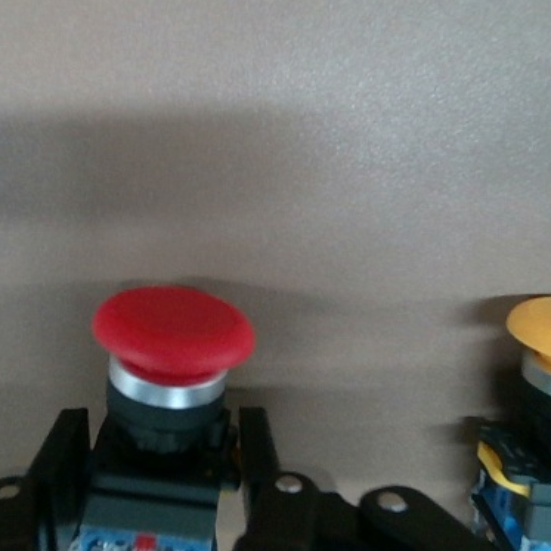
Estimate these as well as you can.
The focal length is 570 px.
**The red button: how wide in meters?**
0.036

